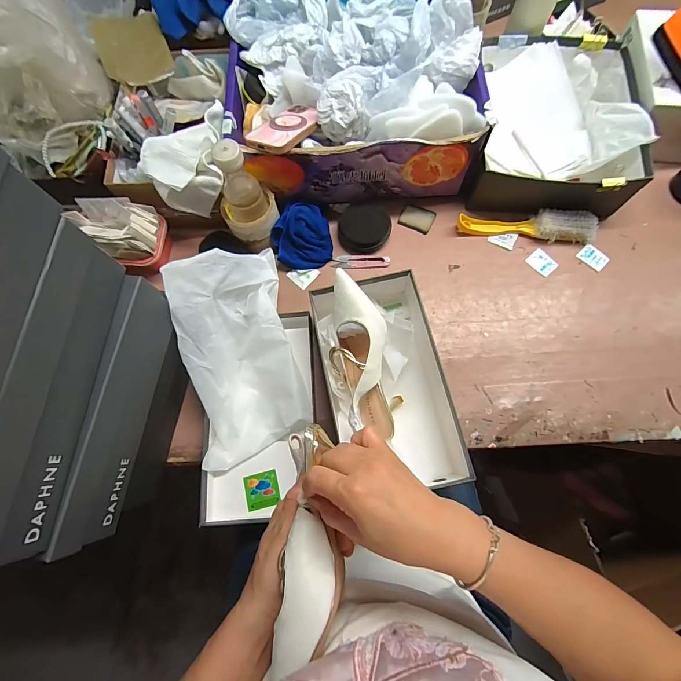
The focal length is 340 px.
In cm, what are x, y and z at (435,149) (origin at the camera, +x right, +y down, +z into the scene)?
(14.5, -29.2, 51.9)

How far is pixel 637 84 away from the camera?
0.563 metres

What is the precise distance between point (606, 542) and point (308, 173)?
4.074ft

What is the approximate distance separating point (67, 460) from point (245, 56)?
24.45 inches

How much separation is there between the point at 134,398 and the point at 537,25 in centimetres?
89.9

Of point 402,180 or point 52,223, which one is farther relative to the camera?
point 402,180

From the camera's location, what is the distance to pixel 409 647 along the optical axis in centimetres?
24.6

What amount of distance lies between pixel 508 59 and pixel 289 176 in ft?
1.600

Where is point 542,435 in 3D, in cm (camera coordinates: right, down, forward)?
(30.2, 14.2, 50.7)

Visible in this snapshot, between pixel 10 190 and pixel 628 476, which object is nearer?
pixel 10 190

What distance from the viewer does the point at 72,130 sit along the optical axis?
1.901 feet

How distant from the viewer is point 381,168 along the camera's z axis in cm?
55.4

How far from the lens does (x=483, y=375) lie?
53.8 centimetres

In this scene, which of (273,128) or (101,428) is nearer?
(101,428)

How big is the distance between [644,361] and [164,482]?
1.214 m

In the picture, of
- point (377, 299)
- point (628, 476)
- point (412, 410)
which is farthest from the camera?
point (628, 476)

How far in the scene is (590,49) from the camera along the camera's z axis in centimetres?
61.0

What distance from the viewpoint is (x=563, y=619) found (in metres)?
0.252

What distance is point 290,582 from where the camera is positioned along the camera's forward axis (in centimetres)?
27.7

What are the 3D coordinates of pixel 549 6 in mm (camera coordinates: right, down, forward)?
(361, -578, 587)

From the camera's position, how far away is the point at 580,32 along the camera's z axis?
24.46 inches

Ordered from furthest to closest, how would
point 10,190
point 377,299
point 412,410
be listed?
point 377,299, point 412,410, point 10,190

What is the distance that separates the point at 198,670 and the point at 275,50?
2.596 ft
